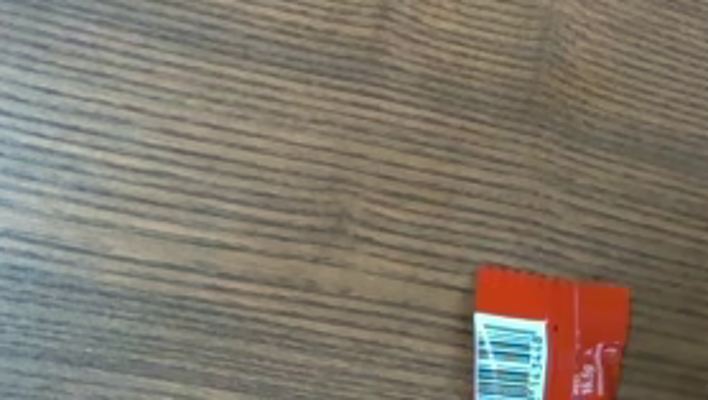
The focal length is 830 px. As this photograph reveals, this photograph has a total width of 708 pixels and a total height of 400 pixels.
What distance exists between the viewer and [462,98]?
18.1 centimetres

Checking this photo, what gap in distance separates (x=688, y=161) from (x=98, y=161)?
12.9 centimetres

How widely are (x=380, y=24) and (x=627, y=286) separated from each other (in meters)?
0.079

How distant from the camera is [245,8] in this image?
0.175m

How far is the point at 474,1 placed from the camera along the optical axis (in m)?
0.183

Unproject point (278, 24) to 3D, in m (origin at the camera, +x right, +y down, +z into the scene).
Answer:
(-0.015, -0.036, 0.176)

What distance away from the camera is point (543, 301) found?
0.176 metres

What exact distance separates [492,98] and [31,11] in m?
0.096

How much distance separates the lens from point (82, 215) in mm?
168

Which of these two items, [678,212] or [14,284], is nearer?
[14,284]

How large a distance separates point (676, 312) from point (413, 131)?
7.3 cm

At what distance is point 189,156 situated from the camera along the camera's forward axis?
0.171 metres

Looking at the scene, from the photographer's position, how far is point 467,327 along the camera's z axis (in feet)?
0.580

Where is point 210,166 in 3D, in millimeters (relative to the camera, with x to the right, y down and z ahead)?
(-29, -7, 172)

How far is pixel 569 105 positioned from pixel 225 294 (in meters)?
0.085

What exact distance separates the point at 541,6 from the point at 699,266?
6.9 centimetres

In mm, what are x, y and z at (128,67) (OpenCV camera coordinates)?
(-45, -27, 171)

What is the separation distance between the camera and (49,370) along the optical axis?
164mm

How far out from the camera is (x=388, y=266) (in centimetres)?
17.5
